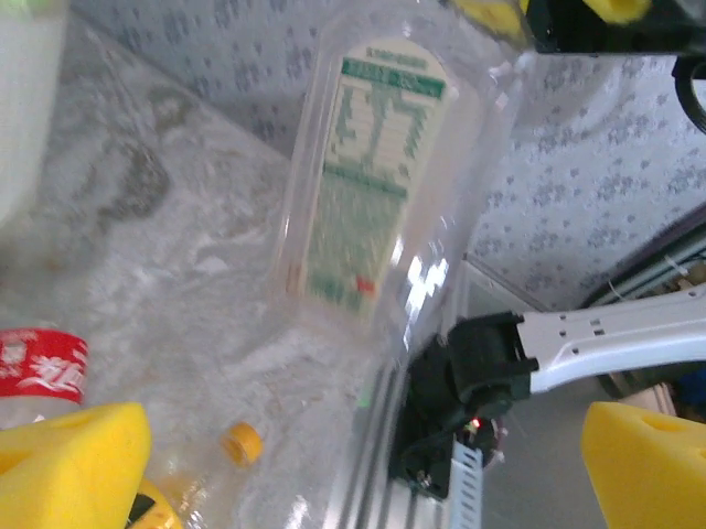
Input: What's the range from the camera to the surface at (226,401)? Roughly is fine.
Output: approximately 15 in
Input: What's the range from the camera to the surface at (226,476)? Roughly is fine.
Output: approximately 14 in
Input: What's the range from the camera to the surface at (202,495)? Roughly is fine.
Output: approximately 13 in
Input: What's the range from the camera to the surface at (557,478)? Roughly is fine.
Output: approximately 22 in
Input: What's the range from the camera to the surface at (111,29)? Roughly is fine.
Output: approximately 25 in
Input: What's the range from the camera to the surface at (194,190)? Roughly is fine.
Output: approximately 20 in
